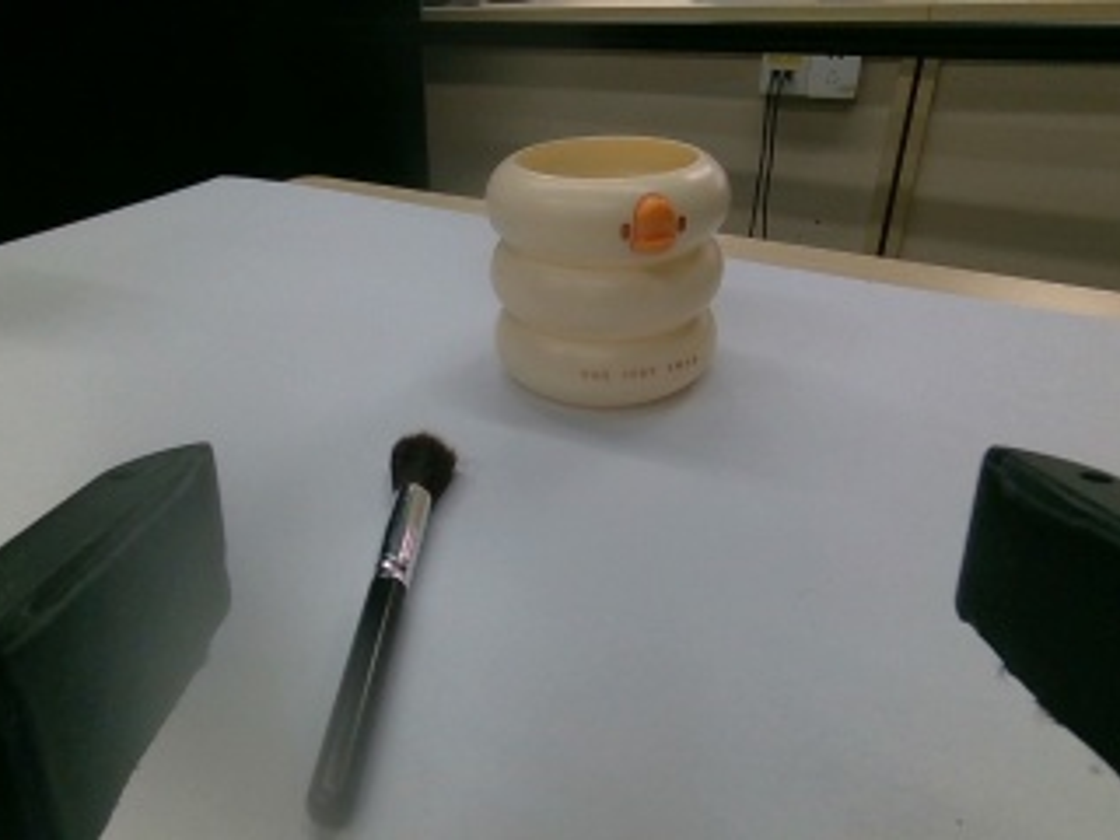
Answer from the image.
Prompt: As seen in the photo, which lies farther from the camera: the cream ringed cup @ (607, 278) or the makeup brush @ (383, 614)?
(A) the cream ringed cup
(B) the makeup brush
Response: (A)

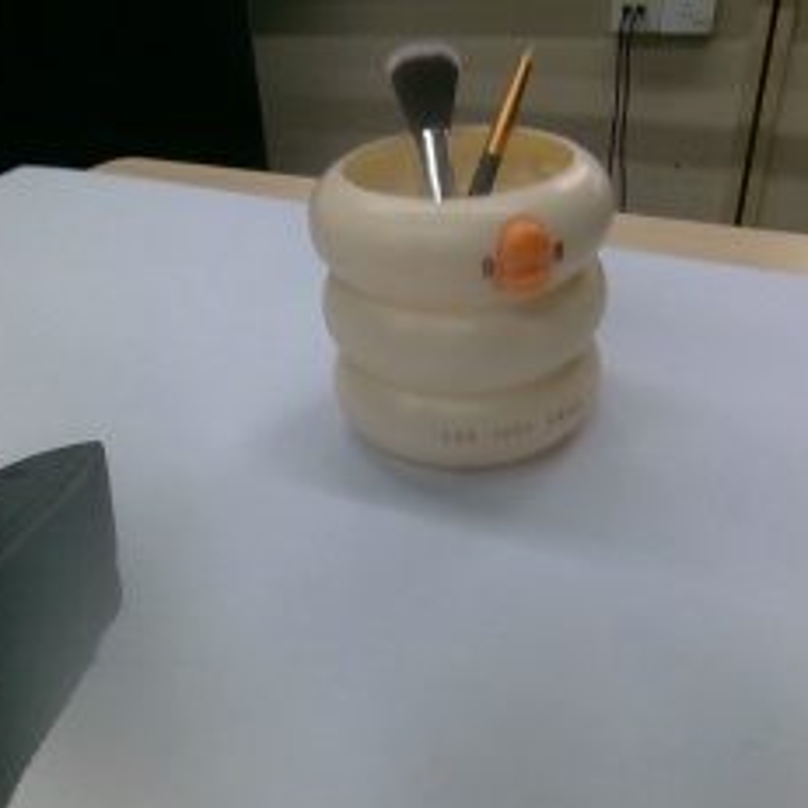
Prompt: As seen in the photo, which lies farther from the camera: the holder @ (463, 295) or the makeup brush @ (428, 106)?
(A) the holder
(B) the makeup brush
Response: (B)

